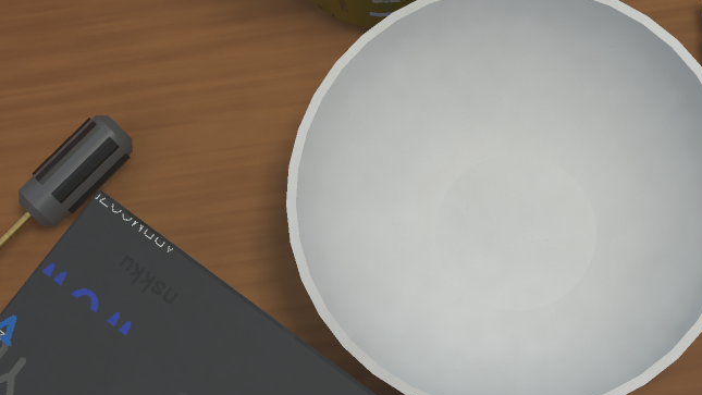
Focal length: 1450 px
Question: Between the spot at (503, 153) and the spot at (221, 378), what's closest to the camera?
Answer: the spot at (221, 378)

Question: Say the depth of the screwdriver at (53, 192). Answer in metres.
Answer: 0.497 meters

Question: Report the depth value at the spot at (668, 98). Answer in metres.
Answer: 0.461 meters

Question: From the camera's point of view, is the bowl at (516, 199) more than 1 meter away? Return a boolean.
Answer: false

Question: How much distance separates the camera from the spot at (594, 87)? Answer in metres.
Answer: 0.481 meters

